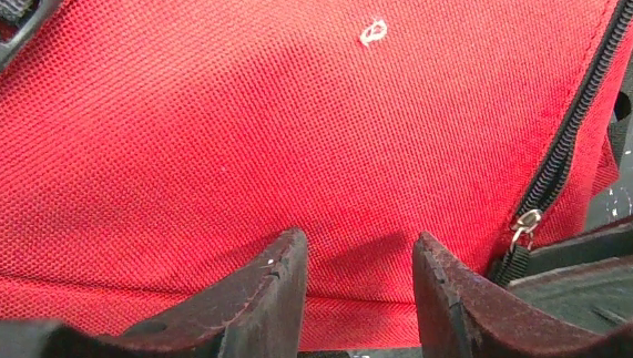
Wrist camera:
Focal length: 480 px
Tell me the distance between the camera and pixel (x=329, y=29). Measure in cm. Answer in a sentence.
Pixel (x=329, y=29) sits about 12.3 cm away.
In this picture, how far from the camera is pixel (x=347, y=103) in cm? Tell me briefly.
Maybe 13.2 cm.
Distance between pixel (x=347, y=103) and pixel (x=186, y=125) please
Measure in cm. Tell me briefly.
4.2 cm or so.
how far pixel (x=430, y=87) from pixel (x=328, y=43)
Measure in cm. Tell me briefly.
Estimated: 3.3 cm.
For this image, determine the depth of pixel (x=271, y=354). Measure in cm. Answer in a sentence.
That's 9.3 cm.
